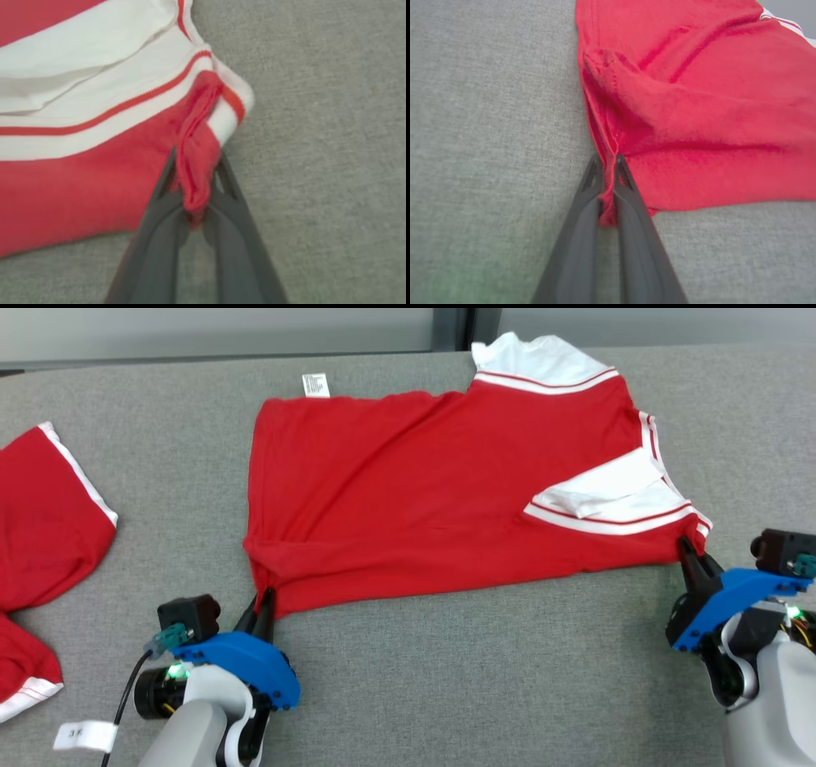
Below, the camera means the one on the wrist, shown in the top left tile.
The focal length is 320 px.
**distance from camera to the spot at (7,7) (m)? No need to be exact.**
0.19 metres.

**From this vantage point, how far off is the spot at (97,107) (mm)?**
135 millimetres.

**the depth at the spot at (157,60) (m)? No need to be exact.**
0.14 metres.

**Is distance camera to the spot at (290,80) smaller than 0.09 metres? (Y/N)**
N.

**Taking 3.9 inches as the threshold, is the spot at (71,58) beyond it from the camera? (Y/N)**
Y.

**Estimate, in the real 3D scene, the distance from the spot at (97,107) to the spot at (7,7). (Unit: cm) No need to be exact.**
12 centimetres.

